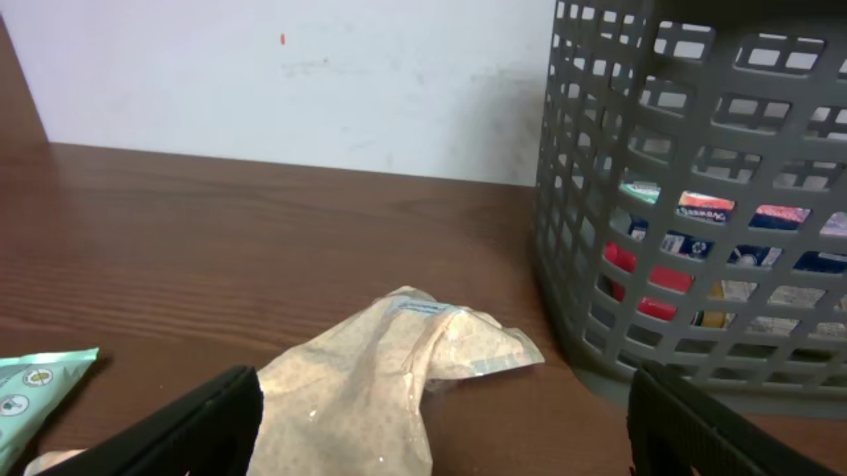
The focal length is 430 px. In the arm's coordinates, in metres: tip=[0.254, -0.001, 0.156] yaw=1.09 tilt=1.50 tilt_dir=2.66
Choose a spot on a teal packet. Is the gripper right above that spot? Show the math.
Teal packet: at (40, 376)
Spot straight below the gripper: below the image
Gap right in the image ≈ -0.218 m
Gap up in the image ≈ 0.111 m
Image right, in the arm's axes = (cos(yaw), sin(yaw)) = (cos(1.09), sin(1.09)) = (0.462, 0.887)
Image up, in the arm's axes = (-sin(yaw), cos(yaw)) = (-0.887, 0.462)
Move = gap right * image right + gap up * image up = -0.218 * (0.462, 0.887) + 0.111 * (-0.887, 0.462) = (-0.199, -0.142) m
Target = tip + move = (0.254, -0.001) + (-0.199, -0.142) = (0.055, -0.143) m
Distance to move = sqrt((-0.199)^2 + (-0.142)^2) = 0.244 m
Lined up (within 0.02 m)? 0.244 >= 0.02, so no
